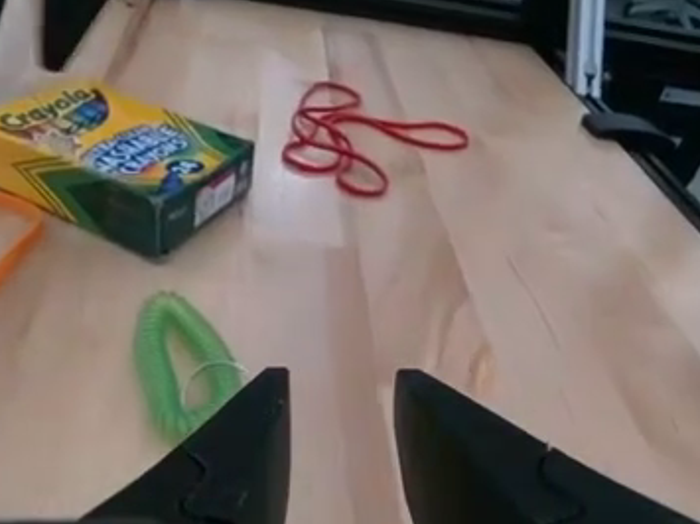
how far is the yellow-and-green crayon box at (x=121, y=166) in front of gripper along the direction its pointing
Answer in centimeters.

15.6 centimeters.

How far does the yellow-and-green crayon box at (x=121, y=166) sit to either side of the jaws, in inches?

Left by 3.0 inches.

